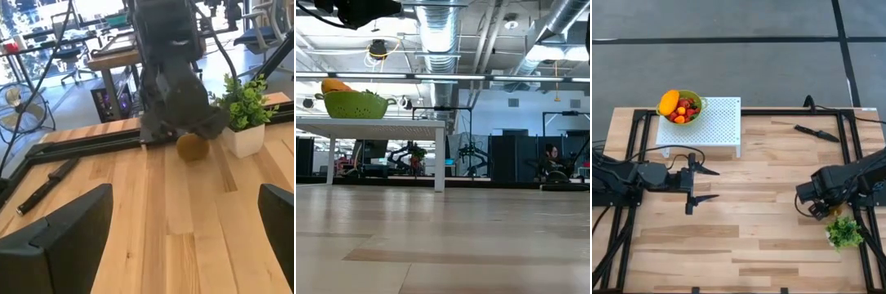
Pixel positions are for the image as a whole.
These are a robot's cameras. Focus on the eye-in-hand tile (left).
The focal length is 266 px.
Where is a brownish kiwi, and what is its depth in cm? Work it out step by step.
Position in the image: (191, 147)
Edge pixels: (176, 147), (208, 147)
Size in the image = 208 - 176 = 32 px
True size: about 7.0 cm
Depth = focal length * true size / size in the image = 266 * 7.0 / 32 = 58.2 cm
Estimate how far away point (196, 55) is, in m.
0.371
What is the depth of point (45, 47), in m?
3.606
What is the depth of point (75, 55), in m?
3.712
